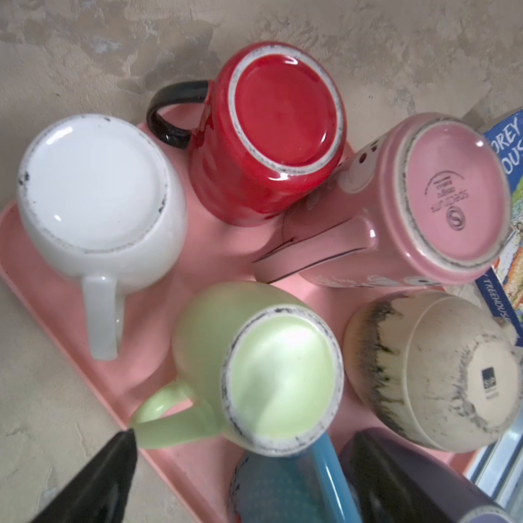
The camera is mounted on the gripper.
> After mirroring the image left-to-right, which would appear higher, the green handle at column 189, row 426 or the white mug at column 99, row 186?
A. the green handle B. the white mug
B
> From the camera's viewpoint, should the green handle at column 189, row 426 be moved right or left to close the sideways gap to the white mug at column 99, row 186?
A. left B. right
A
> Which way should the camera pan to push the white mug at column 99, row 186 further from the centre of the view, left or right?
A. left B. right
B
